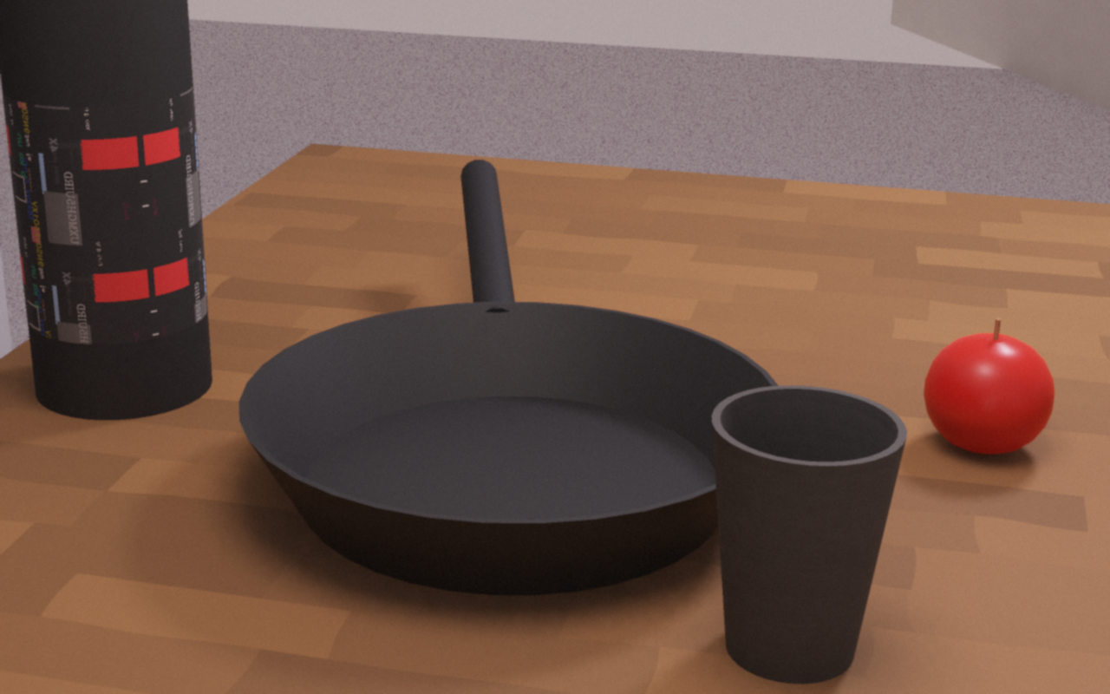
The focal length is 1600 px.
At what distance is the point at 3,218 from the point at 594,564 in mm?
2903

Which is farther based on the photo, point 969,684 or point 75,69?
point 75,69

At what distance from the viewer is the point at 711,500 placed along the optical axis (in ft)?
2.08

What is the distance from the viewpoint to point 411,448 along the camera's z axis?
74.9 cm

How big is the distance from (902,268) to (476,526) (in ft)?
1.65

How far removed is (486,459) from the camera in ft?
2.43

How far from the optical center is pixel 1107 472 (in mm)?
749

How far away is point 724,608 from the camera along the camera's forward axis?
593 millimetres

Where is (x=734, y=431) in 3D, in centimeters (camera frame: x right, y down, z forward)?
(6.6, 3.1, 59.0)

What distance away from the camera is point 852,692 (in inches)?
22.70

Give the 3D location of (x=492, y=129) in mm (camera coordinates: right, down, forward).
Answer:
(-158, -547, 4036)

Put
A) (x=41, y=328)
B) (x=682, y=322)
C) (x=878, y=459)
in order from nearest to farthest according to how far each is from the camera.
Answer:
(x=878, y=459) → (x=41, y=328) → (x=682, y=322)

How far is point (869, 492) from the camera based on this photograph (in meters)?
0.55

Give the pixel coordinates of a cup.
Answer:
(800,524)

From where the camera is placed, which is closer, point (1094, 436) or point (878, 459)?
point (878, 459)

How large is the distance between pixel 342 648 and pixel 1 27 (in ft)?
1.10

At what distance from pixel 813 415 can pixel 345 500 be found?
181mm

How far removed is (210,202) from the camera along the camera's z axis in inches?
133.96
